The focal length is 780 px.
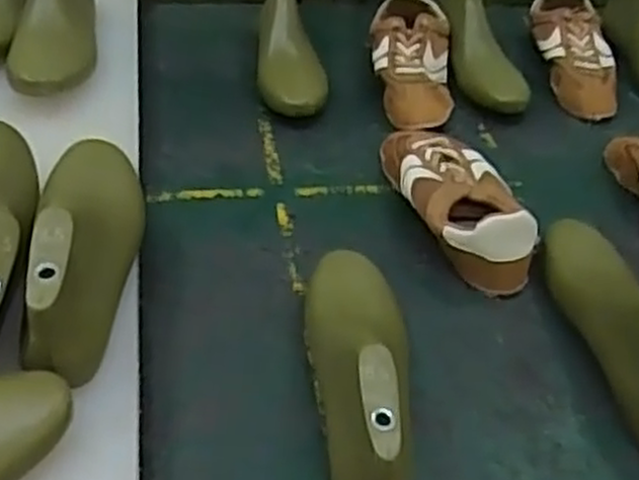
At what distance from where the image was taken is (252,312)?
0.684 metres

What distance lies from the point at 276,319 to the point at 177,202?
186mm

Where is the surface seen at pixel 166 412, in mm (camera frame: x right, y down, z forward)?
(-117, 133, 603)

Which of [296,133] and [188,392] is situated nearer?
[188,392]

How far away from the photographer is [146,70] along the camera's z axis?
0.971 m

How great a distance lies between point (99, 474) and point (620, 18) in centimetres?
96.8

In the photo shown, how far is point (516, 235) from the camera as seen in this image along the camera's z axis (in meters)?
0.710

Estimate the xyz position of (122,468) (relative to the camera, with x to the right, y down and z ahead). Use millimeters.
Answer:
(-131, 151, 520)

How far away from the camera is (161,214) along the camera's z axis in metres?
0.774

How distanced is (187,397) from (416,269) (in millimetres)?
254

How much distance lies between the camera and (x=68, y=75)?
839 millimetres

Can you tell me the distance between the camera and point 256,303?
69.3cm

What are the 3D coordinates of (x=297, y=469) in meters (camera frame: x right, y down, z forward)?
(-0.016, 0.167, 0.570)

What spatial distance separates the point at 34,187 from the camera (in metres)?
0.672

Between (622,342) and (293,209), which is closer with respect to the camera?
(622,342)

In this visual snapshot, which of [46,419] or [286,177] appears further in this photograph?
[286,177]

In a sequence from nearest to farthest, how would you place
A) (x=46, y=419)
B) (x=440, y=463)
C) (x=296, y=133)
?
(x=46, y=419) → (x=440, y=463) → (x=296, y=133)

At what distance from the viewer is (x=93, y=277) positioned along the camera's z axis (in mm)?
569

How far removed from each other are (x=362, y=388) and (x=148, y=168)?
1.293 ft

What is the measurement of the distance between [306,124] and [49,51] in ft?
0.949

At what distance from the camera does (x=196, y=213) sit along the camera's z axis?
781mm

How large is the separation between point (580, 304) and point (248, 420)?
11.88 inches

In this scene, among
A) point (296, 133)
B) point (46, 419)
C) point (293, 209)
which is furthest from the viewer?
point (296, 133)
